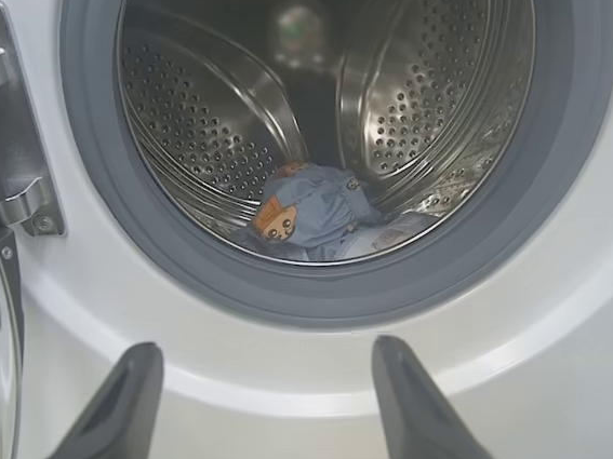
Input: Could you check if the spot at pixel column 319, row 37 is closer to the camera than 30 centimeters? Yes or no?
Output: No
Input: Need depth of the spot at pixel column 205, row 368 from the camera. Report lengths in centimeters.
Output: 41.5
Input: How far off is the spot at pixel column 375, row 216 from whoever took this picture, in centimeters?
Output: 55.5
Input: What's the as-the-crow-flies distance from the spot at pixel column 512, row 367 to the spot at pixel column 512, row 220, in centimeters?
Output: 12.4
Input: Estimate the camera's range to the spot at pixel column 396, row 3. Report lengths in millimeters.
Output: 624
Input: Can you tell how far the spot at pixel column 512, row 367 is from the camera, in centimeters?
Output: 41.8
